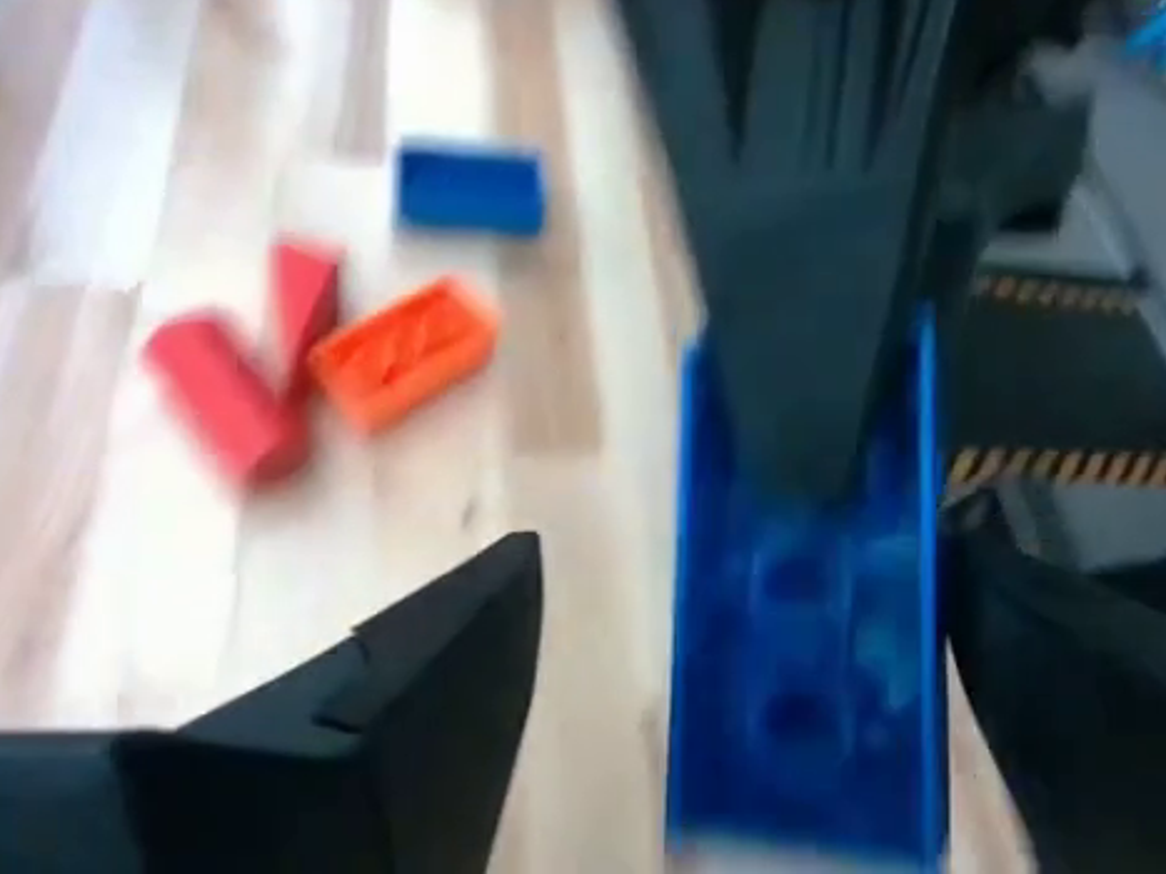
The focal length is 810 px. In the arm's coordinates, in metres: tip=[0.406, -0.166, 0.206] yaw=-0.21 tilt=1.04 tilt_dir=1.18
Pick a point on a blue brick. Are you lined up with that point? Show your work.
Blue brick: pixel (807, 650)
Going straight down, the gripper lands at: (738, 572)
Offset right in the image: about 0.002 m
Offset up in the image: about -0.016 m
Image right, in the arm's axes = (cos(yaw), sin(yaw)) = (cos(-0.21), sin(-0.21)) = (0.978, -0.208)
Image up, in the arm's axes = (-sin(yaw), cos(yaw)) = (0.208, 0.978)
Move = offset right * image right + offset up * image up = 0.002 * (0.978, -0.208) + (-0.016) * (0.208, 0.978) = (-0.001, -0.016) m
Target = tip + move = (0.406, -0.166) + (-0.001, -0.016) = (0.405, -0.182) m
Length of the move = sqrt((-0.001)^2 + (-0.016)^2) = 0.016 m
Lined up (within 0.02 m)? 0.016 < 0.02, so yes
